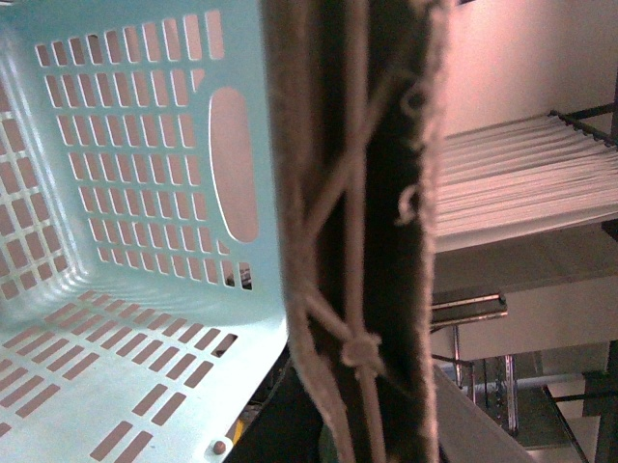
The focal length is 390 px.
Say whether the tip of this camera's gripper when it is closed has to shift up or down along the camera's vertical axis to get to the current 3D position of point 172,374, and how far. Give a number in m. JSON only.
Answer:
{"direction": "down", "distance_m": 0.072}

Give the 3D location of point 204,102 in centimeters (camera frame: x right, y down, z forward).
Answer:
(-6.7, -8.6, 24.5)

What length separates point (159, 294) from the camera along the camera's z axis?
320mm

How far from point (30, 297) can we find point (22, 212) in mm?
71

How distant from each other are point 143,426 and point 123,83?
0.738ft

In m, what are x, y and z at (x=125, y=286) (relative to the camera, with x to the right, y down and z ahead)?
(-0.160, 0.044, 0.334)

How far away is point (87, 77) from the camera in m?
0.277

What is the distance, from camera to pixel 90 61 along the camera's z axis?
270 millimetres

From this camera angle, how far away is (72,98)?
0.947 feet

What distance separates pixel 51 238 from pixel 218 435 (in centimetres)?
23.4

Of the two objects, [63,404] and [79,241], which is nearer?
[63,404]

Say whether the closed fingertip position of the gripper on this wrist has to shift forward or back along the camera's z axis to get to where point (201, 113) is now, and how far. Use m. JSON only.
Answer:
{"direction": "forward", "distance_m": 0.147}

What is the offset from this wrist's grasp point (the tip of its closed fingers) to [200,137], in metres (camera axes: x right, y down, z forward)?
(-0.083, -0.085, 0.157)

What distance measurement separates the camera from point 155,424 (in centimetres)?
22.1

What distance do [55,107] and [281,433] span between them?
329 mm

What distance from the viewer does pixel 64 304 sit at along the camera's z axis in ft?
1.073

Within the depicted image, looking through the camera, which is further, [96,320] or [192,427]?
[96,320]

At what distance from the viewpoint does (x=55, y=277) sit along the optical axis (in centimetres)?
33.4

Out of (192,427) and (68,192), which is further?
(68,192)

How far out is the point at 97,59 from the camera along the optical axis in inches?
10.54

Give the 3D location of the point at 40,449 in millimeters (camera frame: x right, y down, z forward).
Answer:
(-155, 122, 220)

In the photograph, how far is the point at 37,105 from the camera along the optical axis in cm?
29.5

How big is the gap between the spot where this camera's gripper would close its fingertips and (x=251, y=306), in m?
0.202

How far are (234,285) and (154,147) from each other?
0.391 feet

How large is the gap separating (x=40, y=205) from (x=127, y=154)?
0.310ft
